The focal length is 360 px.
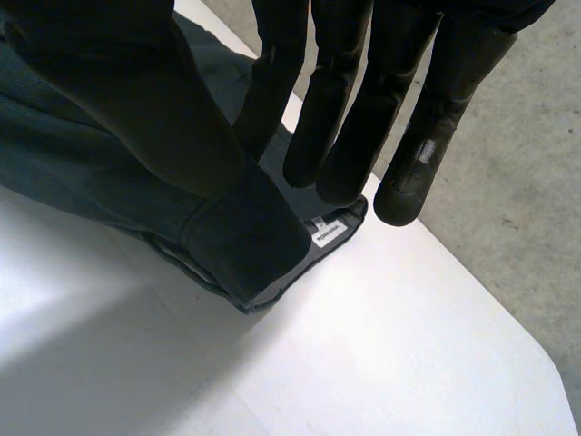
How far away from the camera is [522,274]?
61.5 cm

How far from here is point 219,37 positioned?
67.5 centimetres

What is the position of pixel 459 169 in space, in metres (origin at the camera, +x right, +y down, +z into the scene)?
(0.300, -0.079, 0.620)

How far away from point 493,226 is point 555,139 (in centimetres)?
16.4

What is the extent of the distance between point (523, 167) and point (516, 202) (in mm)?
58

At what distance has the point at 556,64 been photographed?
20.59 inches

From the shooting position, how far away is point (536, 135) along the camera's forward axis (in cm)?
55.6

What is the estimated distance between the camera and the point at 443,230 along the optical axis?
65.8cm

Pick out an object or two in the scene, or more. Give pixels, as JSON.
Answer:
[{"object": "small white label", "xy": [327, 233]}]

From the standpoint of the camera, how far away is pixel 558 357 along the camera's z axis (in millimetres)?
619

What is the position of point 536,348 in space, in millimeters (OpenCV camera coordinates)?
(423, 227, 603)

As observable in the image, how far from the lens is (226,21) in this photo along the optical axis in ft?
2.469

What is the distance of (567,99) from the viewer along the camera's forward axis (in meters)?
0.527

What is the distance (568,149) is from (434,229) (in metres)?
0.236

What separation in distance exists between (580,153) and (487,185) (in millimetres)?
131
